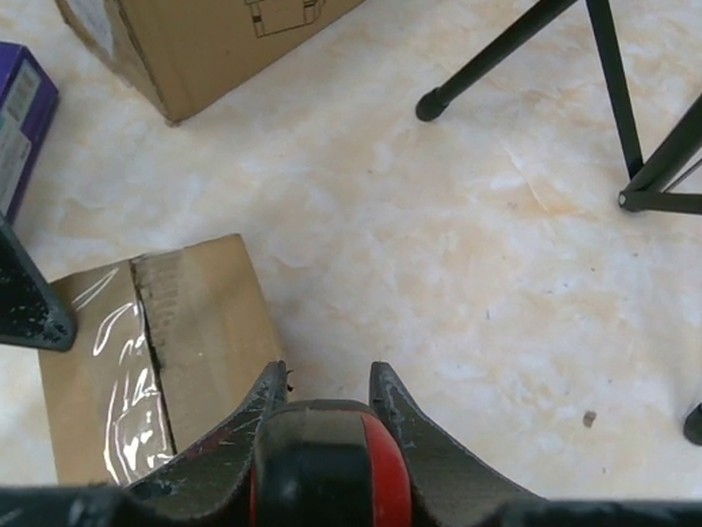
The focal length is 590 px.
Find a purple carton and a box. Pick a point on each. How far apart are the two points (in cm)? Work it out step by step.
Purple carton: pixel (6, 90), depth: about 37.7 cm
Box: pixel (153, 377), depth: about 22.9 cm
Gap in the image plane: about 22.1 cm
Depth gap = 37.7 - 22.9 = 14.8 cm
Straight-line distance = sqrt(gap in the image plane^2 + depth gap^2) = sqrt(22.1^2 + 14.8^2) = 26.6 cm
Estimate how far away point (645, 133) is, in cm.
42.7
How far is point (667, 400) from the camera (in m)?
0.354
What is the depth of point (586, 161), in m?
0.417
